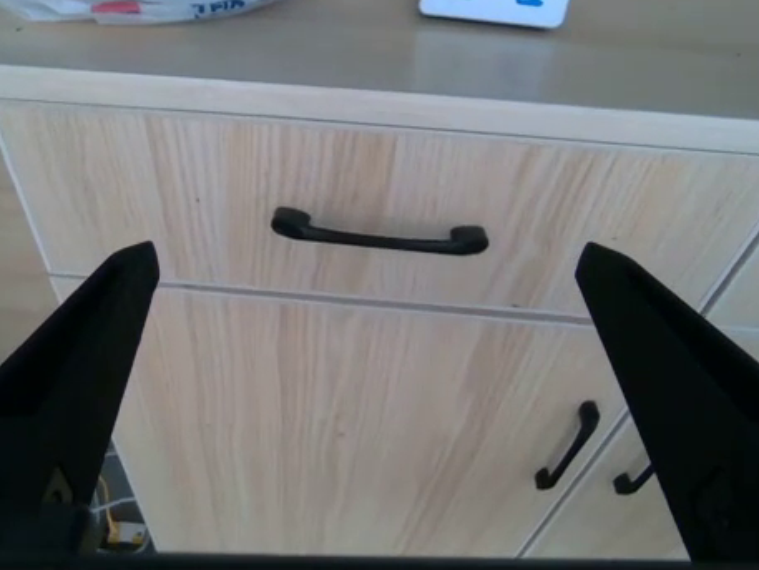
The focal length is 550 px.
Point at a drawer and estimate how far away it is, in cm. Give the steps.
Position in the image: (135, 176)
Edge pixels: (21, 187), (743, 241)
Size in the image = √((743 - 21)² + (241 - 187)²) = 724 px
Physical size ≈ 43.4 cm
Distance from the camera = focal length × physical size / size in the image = 550 × 43.4 / 724 = 33.0 cm
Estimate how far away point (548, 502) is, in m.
0.548
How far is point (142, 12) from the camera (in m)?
0.318
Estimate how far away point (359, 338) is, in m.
0.405
